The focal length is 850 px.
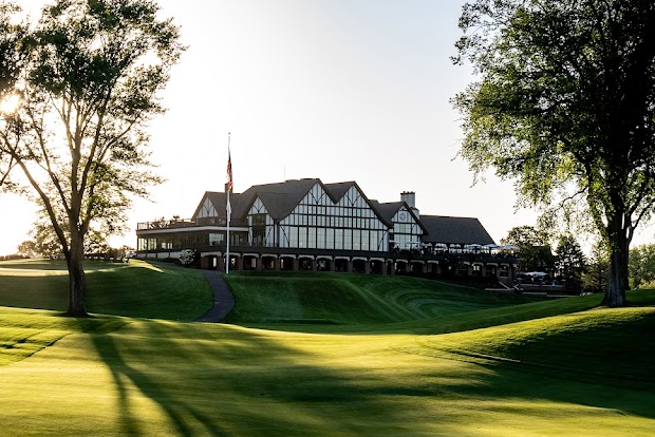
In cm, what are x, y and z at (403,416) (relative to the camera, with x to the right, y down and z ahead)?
(224, 589, 2544)

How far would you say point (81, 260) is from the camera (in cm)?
5009

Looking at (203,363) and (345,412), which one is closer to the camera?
(345,412)

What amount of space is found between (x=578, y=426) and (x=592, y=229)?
1976cm

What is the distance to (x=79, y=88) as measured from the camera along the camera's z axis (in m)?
44.1

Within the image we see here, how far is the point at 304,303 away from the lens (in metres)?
78.7

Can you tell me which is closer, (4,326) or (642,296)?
(4,326)

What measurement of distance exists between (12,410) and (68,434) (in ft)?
9.49

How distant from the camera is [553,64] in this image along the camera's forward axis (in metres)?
43.5

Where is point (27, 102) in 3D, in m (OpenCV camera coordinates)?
(-16.07, -6.20, 44.70)

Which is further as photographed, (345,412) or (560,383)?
(560,383)

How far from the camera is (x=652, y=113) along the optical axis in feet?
140

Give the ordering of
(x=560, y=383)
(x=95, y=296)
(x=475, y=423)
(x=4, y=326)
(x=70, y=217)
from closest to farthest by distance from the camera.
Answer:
1. (x=475, y=423)
2. (x=560, y=383)
3. (x=4, y=326)
4. (x=70, y=217)
5. (x=95, y=296)

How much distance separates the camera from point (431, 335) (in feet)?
155

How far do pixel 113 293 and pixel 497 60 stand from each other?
43.1 metres

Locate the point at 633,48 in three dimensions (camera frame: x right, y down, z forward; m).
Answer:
(15.15, -8.47, 42.25)

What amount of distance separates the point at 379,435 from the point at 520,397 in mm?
9610

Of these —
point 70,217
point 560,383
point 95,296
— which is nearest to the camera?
point 560,383

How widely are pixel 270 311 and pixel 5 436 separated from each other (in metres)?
53.9

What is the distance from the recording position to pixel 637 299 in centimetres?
5294

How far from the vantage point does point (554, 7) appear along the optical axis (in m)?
42.7

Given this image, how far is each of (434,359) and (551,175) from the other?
501 inches

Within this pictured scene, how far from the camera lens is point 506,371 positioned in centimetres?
3490
